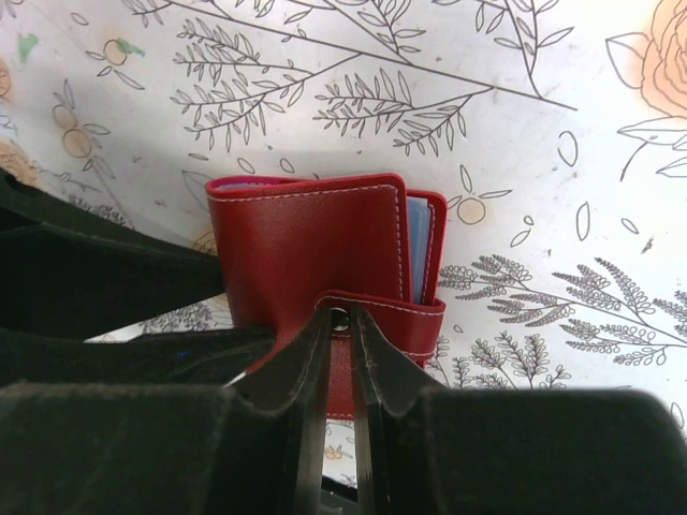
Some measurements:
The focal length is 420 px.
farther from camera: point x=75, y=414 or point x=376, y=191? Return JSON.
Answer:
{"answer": "point x=376, y=191"}
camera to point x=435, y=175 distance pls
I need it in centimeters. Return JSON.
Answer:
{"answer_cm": 13.7}
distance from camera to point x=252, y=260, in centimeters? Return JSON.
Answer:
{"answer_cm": 14.8}
